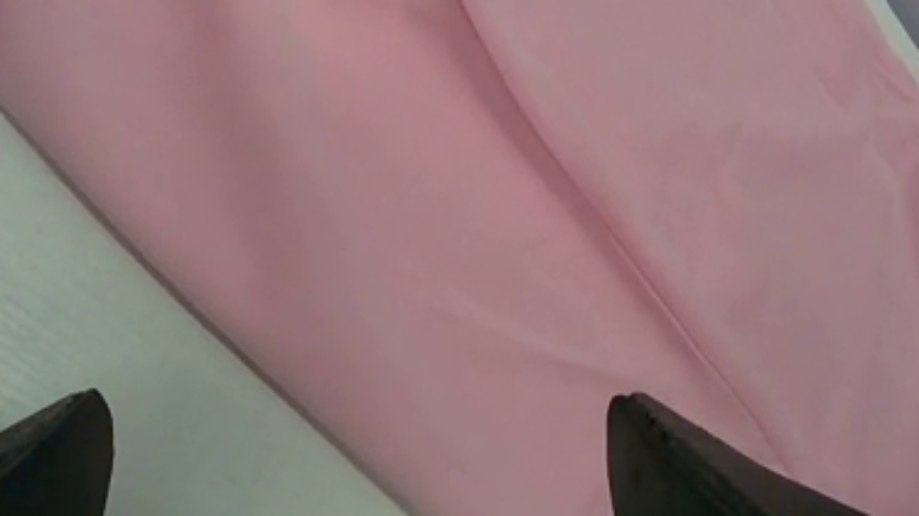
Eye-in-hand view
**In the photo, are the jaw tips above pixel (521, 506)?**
yes

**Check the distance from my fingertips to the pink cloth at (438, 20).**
176 millimeters

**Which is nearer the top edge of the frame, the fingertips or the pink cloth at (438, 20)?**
the pink cloth at (438, 20)

